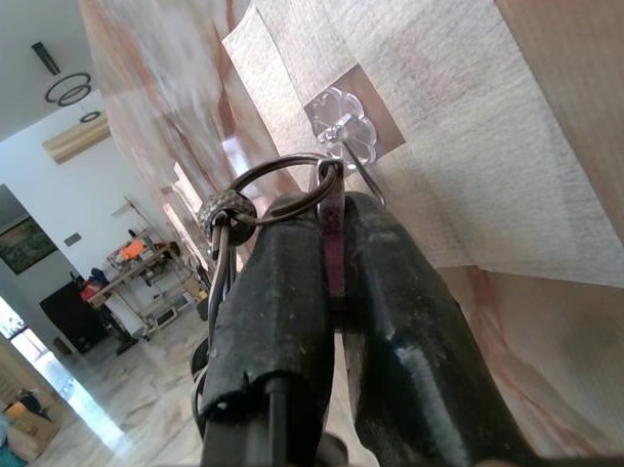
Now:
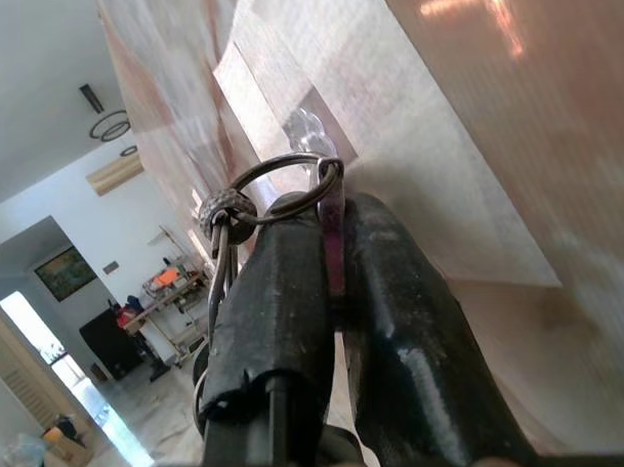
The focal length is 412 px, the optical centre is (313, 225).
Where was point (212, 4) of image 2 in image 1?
out of view
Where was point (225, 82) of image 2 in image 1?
[238, 52]
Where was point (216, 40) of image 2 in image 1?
[232, 4]
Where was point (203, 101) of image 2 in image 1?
[203, 72]
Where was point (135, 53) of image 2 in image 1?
[114, 13]
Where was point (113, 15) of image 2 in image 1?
out of view
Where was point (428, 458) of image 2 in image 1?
on the gripper
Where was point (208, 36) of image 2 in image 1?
out of view
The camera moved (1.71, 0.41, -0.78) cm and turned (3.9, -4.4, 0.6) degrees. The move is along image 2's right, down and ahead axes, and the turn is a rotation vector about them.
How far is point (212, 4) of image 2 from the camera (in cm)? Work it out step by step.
Same point in image 1: out of view, so can't triangulate
Depth by eye ≈ 12.5 cm
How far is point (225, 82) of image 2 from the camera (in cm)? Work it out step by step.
Same point in image 1: (238, 52)
Lens distortion: small
With the camera's turn undone = (238, 52) rotated by (-3.9, 4.4, -0.6) degrees = (270, 86)
Parallax in x = 270 − 225 = 45 px
Pixels from centre = 270 − 313 = -43 px
Depth = (focal length × move right − pixels from centre × move ahead) / parallax = (412 × 1.71 − (-43) × (-0.78)) / 45 = (704.52 − 33.54) / 45 = 670.98 / 45 = 14.9 cm
